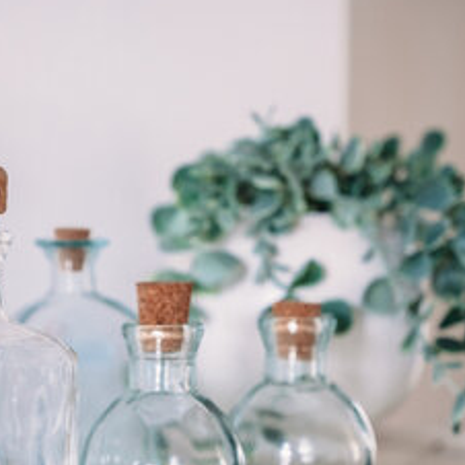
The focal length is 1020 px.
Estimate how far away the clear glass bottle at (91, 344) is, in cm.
70.7
